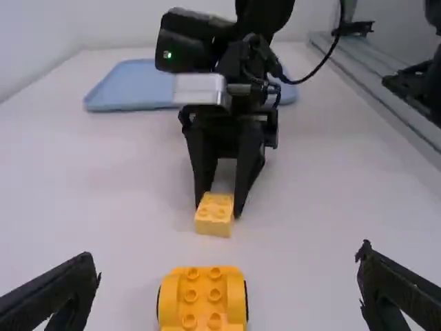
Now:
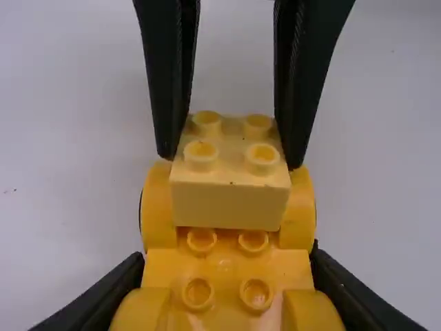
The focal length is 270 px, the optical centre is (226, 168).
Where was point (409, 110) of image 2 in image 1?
[341, 217]
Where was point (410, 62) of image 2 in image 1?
[346, 178]
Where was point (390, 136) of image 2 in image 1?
[326, 237]
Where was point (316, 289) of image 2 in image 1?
on the gripper
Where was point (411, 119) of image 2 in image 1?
[341, 224]
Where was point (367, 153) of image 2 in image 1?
[310, 251]
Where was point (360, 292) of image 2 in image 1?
on the gripper
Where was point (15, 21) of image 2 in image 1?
[84, 161]
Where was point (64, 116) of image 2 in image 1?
[122, 234]
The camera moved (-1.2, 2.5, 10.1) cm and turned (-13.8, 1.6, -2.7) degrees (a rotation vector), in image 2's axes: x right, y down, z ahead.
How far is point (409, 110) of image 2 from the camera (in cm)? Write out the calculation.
In image 1: (341, 217)
Lens distortion: small
Corrected for the turn = (341, 217) rotated by (13.8, -1.6, 2.7) degrees = (330, 156)
Disparity in x = 330 − 409 = -79 px
Pixels from centre = 330 − 226 = 104 px
Depth = (focal length × move right − pixels from centre × move ahead) ÷ disparity = (270 × (-1.2) − 104 × 10.1) ÷ (-79) = (-324 − 1050.4) ÷ (-79) = -1374.4 ÷ (-79) = 17.4 cm
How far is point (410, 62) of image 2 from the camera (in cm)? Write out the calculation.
In image 1: (346, 178)
Lens distortion: small
Corrected for the turn = (346, 178) rotated by (13.8, -1.6, 2.7) degrees = (340, 118)
Disparity in x = 340 − 410 = -70 px
Pixels from centre = 340 − 226 = 114 px
Depth = (focal length × move right − pixels from centre × move ahead) ÷ disparity = (270 × (-1.2) − 114 × 10.1) ÷ (-70) = (-324 − 1151.4) ÷ (-70) = -1475.4 ÷ (-70) = 21.1 cm
